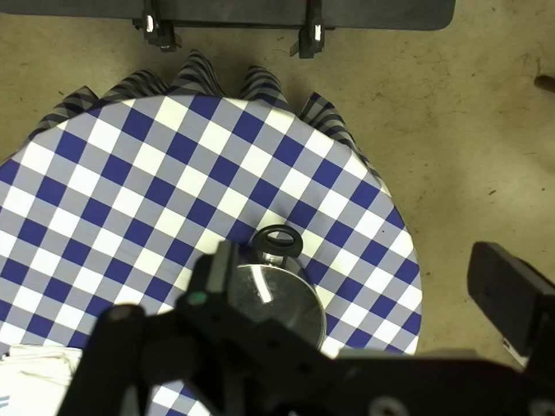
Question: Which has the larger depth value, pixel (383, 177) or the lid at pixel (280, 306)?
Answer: Pixel (383, 177).

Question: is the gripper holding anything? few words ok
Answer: can't tell, its dark parts block the view

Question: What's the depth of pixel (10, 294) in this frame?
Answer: 30.8 inches.

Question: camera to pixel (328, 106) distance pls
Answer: 40.6 inches.

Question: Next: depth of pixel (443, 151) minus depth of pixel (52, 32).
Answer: 10.2 inches.

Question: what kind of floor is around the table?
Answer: It's a bare tan floor with some marks and specks, and it looks like concrete.

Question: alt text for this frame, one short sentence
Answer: Top-down view of a round table with a blue and white checkered cloth and a shiny, rounded object with a black loop handle on it, partly hidden by a dark gripper.

